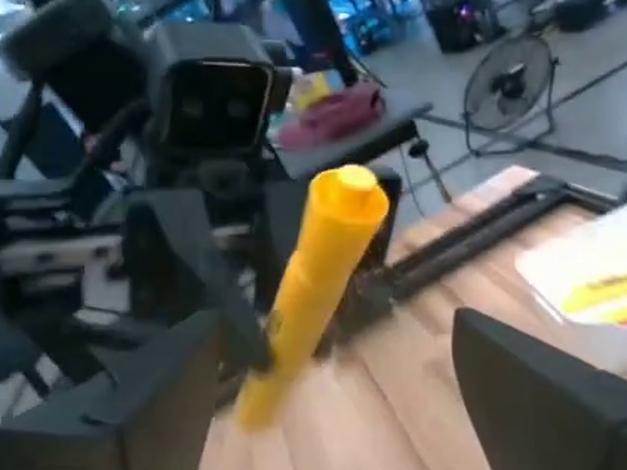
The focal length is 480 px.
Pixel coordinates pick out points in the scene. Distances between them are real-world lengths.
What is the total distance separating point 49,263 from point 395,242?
28.49 inches

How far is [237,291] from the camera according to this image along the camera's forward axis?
0.161 metres

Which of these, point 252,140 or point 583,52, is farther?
point 583,52

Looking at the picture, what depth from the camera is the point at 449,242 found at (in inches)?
30.36

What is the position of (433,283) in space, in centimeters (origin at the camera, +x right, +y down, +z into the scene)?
(17.9, 7.4, 72.6)

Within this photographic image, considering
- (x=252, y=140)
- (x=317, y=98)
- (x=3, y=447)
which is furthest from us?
(x=317, y=98)

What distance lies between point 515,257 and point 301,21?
0.563 metres

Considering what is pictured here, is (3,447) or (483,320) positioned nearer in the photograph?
(3,447)

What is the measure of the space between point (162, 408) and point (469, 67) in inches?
186.27

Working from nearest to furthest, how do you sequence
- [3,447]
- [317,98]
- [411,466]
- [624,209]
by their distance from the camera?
[3,447], [411,466], [624,209], [317,98]

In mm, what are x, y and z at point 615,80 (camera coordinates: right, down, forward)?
(1780, -907, 2914)

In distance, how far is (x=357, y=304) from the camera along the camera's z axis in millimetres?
728

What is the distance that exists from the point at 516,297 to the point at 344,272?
0.563 m

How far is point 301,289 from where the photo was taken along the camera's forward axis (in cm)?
13.1

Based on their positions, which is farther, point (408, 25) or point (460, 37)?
point (408, 25)

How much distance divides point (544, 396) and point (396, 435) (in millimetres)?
503

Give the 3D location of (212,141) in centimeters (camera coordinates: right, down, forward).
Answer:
(-4.7, -4.3, 22.1)

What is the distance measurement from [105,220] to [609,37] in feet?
13.598

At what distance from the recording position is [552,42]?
13.016 feet

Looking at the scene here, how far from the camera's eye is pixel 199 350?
85mm

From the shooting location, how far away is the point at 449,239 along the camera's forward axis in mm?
775

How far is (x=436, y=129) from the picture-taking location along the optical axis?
3.610 meters

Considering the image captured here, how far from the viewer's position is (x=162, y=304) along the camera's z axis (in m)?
0.191
